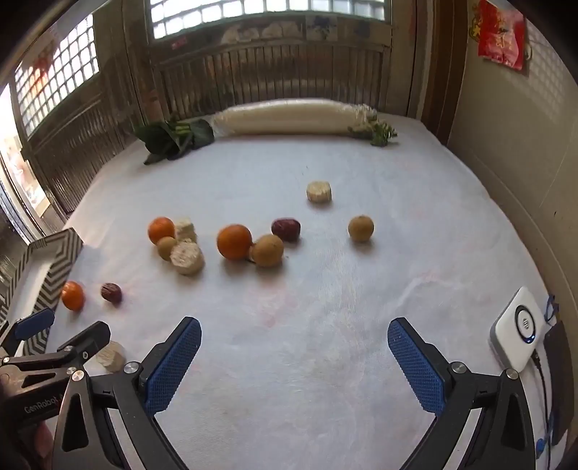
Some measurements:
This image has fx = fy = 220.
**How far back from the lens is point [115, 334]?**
154mm

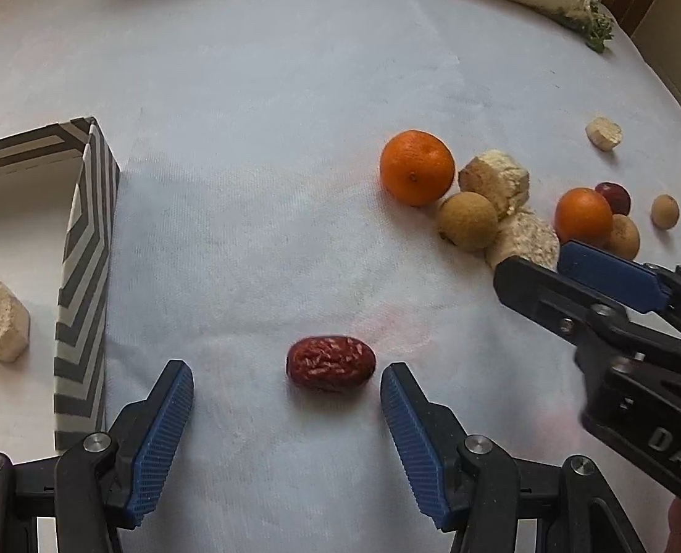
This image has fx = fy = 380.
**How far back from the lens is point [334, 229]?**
151mm

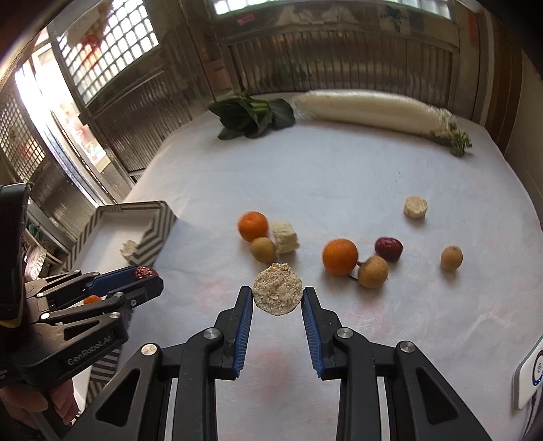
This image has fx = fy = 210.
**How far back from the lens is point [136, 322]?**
194mm

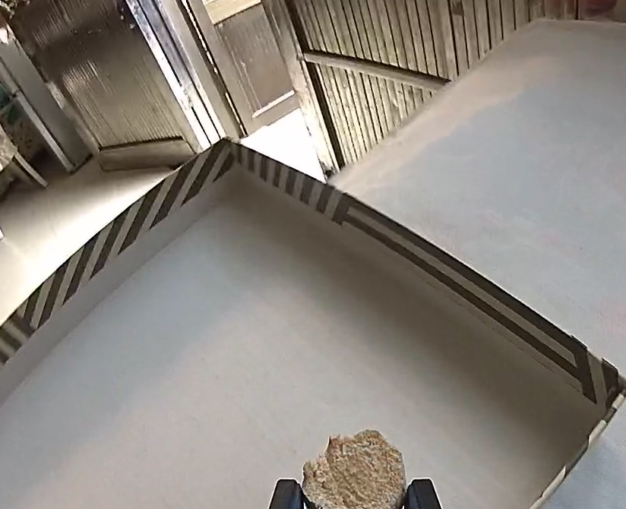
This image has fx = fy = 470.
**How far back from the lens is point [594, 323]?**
157mm

